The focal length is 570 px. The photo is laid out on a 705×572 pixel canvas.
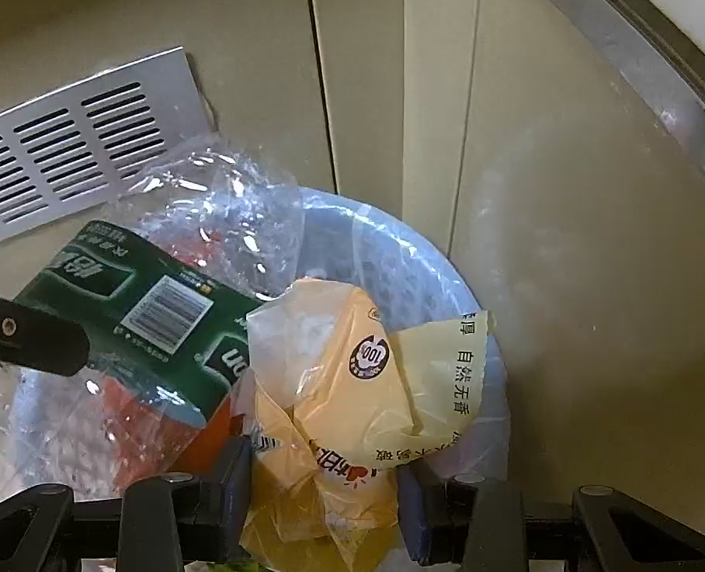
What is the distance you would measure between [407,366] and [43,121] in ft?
0.730

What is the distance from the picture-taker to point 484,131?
0.217m

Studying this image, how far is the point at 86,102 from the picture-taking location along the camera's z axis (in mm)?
242

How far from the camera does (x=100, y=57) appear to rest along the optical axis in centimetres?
22.6

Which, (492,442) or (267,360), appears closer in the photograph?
(267,360)

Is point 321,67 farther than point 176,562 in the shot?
Yes

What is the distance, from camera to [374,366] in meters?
0.109

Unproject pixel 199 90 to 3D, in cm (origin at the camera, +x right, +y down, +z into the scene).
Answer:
(-7.1, -9.3, 25.8)

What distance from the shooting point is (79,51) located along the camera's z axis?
8.62 inches

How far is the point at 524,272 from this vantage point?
218mm

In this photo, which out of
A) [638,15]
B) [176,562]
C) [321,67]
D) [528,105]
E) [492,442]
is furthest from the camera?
[321,67]

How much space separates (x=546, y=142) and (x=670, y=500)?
0.113 metres

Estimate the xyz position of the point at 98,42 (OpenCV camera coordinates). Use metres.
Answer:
(-0.107, -0.106, 0.219)

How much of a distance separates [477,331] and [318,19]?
0.189m

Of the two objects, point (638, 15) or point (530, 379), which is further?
point (530, 379)

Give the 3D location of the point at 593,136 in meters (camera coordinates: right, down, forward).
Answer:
(0.064, -0.040, 0.142)

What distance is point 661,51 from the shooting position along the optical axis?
0.101m

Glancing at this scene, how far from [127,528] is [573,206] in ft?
0.481

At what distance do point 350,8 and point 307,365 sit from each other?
0.195 metres

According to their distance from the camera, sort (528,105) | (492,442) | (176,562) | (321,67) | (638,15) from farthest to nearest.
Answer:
1. (321,67)
2. (492,442)
3. (528,105)
4. (638,15)
5. (176,562)

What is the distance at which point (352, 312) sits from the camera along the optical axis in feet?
0.380

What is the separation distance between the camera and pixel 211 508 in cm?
9.1
